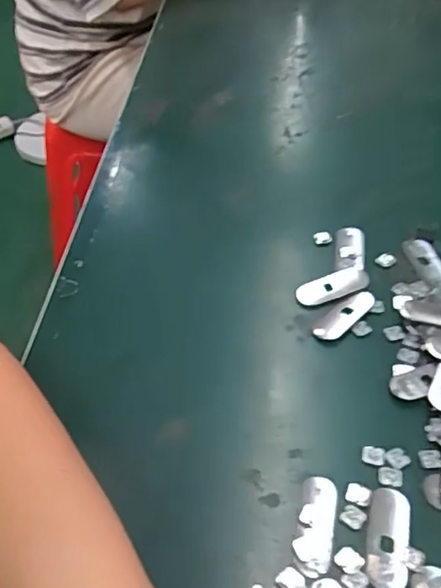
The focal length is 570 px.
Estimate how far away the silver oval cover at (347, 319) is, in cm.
37.8
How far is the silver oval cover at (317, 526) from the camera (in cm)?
29.1
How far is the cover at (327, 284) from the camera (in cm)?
39.9
